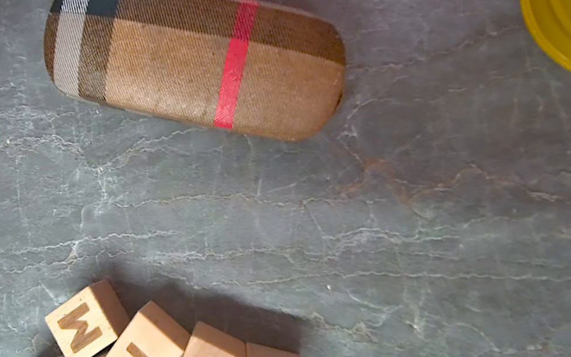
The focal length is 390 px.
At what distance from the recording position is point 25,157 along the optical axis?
212 millimetres

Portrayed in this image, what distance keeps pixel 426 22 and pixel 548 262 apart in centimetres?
13.4

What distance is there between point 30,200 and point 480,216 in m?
0.256

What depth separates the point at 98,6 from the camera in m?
0.191

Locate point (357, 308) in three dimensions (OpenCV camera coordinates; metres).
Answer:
(0.036, 0.067, 0.227)

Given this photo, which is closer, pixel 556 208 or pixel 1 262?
pixel 1 262

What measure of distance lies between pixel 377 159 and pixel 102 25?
0.162 m

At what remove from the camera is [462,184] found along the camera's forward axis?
241 mm

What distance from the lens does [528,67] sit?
25.3 centimetres

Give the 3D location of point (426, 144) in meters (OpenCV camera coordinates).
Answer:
(0.071, -0.016, 0.242)

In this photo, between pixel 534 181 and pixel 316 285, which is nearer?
pixel 316 285

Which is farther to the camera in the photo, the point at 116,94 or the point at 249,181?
the point at 249,181

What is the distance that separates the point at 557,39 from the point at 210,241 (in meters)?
0.200

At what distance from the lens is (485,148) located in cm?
24.5

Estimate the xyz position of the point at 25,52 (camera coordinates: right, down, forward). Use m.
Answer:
(-0.163, -0.076, 0.219)

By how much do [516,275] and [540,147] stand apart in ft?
0.209

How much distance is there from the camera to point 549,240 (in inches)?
9.56

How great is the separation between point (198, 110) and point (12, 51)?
0.135 meters

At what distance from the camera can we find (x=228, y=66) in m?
0.195

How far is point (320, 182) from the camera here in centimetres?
23.3

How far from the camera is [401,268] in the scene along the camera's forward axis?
9.15 inches
